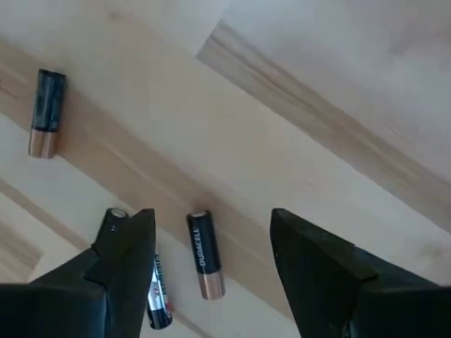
<question>Looking at the black-and-copper battery near 52,80, how wide is it? Answer in mm. Tell me briefly.</question>
<answer>Just about 14 mm.</answer>
<question>Okay, and how long is the black-and-copper battery near 52,80? Answer in mm. Tell me briefly.</question>
<answer>around 49 mm</answer>
<question>Give the depth of the black-and-copper battery near 52,80 relative to the camera. Answer in mm. Tell me briefly.</question>
<answer>Maybe 167 mm.</answer>
